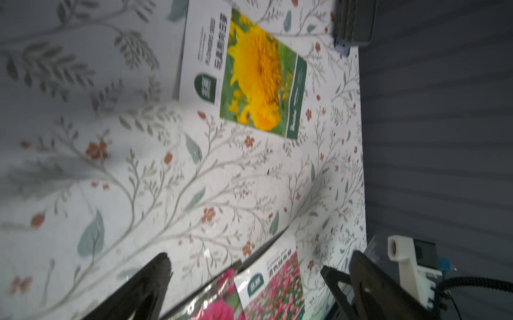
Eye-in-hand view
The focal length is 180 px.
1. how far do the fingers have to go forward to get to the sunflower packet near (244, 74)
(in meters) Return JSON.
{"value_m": 0.161}
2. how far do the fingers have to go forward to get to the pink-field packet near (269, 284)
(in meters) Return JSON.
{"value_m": 0.091}
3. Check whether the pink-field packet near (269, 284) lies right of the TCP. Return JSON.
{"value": true}
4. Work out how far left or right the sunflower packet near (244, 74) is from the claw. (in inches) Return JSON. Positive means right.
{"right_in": -0.5}
